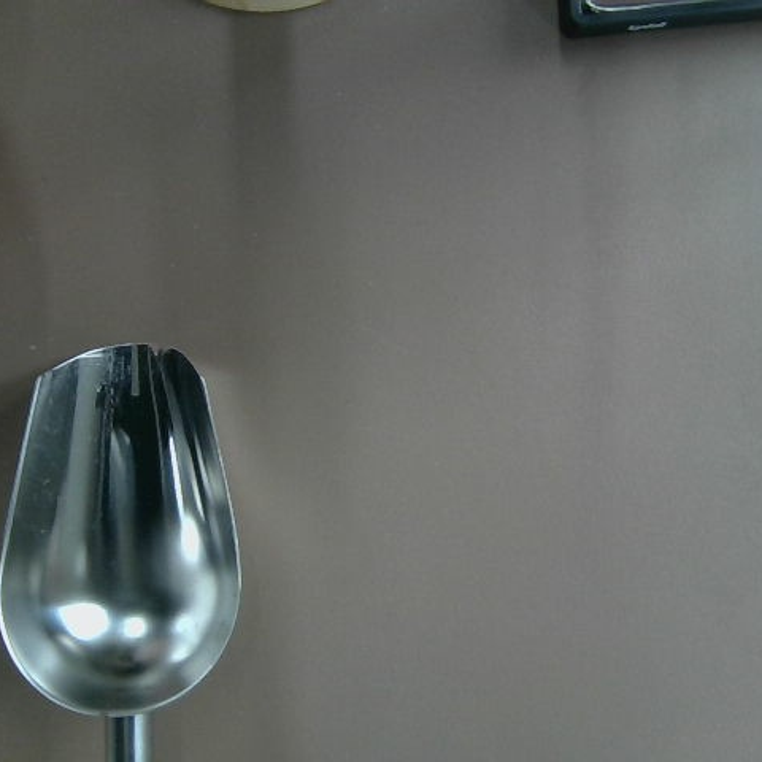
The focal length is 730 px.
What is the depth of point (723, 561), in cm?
33.6
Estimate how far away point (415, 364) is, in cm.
32.4
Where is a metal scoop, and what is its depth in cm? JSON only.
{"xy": [119, 583], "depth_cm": 30.0}
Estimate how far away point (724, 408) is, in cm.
32.9
